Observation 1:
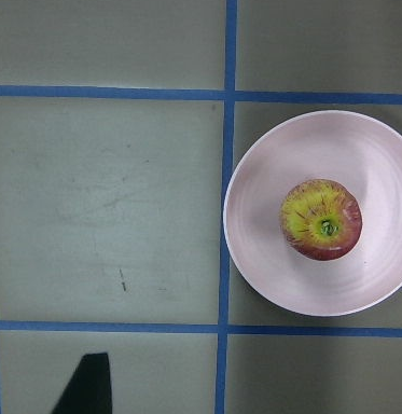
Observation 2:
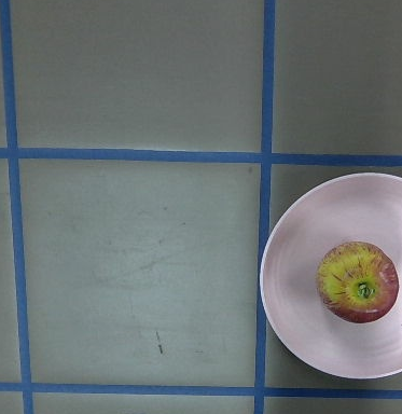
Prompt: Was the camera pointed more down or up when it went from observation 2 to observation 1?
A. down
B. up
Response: A

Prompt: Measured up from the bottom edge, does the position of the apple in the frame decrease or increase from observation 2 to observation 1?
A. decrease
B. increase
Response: B

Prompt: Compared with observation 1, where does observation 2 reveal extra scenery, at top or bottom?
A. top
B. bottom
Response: A

